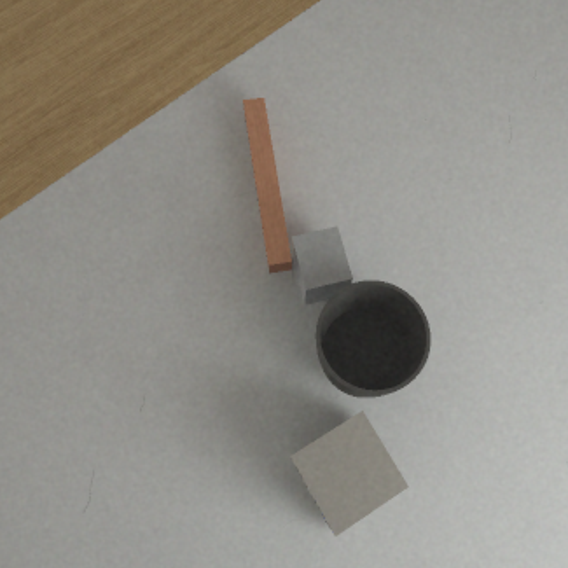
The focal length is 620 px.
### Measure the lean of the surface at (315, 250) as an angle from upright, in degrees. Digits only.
90

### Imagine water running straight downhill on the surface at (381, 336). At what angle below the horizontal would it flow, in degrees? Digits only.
0

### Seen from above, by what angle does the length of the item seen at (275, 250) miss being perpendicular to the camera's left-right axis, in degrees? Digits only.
6

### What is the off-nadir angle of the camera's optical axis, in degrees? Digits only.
16

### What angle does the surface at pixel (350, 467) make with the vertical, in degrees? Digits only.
90

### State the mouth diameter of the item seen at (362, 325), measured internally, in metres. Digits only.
0.055

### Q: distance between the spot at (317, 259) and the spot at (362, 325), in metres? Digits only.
0.050

